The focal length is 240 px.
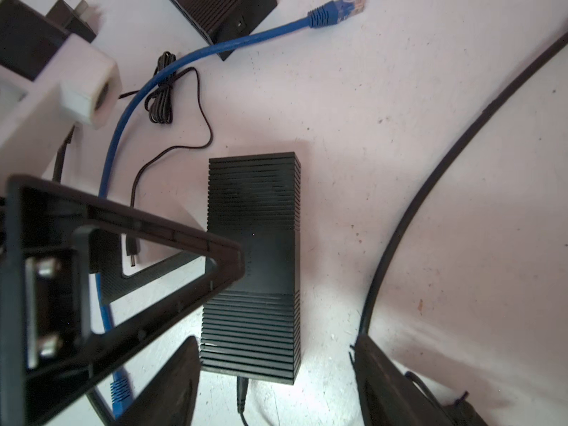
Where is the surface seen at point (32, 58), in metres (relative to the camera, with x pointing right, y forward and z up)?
(-0.110, 0.098, 0.063)

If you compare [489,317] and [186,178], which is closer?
[489,317]

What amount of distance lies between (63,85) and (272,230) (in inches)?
5.00

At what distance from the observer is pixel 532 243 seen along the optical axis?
0.154 meters

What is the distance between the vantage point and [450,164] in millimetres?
168

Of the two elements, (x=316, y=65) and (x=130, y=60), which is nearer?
(x=316, y=65)

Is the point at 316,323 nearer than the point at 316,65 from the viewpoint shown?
Yes

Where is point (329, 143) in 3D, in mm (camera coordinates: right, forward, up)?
(35, 187, 51)

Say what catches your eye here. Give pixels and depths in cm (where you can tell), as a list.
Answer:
- white worktop (498, 258): 15.7 cm
- thick black cable (443, 166)
- black ribbed switch (254, 228): 16.5 cm
- blue cable (112, 148)

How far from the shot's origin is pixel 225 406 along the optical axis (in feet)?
0.589

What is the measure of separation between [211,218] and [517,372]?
21.0cm

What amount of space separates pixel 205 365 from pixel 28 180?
143mm

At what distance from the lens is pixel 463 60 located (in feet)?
0.574

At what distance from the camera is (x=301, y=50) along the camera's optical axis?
0.660 ft

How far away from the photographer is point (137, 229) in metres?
0.084

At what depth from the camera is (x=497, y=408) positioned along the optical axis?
0.484 feet

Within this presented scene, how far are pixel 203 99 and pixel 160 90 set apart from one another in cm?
4.1

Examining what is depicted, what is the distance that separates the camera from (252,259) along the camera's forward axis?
0.532 feet
